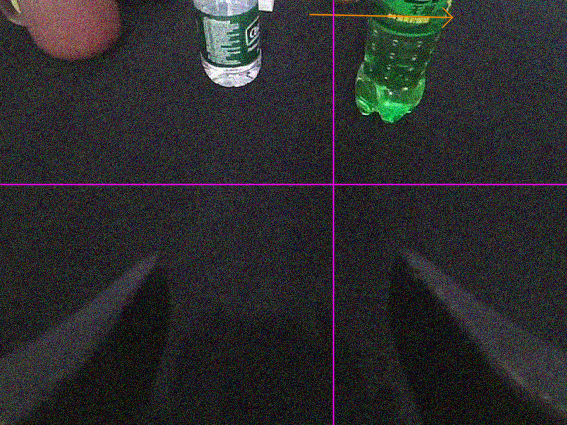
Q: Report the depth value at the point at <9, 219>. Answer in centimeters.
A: about 28.9 cm
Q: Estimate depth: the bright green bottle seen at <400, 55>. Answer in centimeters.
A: about 28.8 cm
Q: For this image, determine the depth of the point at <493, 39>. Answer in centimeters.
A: about 39.4 cm
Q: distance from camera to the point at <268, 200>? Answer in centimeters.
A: about 29.6 cm
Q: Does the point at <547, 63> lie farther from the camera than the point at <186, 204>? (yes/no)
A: yes
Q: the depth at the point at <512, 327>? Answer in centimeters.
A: about 8.2 cm
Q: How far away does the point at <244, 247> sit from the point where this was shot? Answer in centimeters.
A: about 27.6 cm
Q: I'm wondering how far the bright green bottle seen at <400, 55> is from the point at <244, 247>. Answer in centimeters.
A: about 16.2 cm
